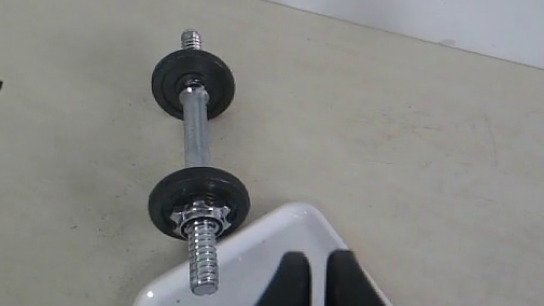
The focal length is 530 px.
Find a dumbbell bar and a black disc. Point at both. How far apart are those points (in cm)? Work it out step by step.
Dumbbell bar: at (198, 203), depth: about 47.2 cm
Black disc: at (189, 184), depth: about 46.5 cm
Gap across the image: about 1.8 cm
Depth gap = 47.2 - 46.5 = 0.7 cm
Distance = sqrt(gap across the image^2 + depth gap^2) = sqrt(1.8^2 + 0.7^2) = 1.9 cm
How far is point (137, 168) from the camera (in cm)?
60.7
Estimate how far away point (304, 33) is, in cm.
73.6
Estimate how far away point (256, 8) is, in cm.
78.8
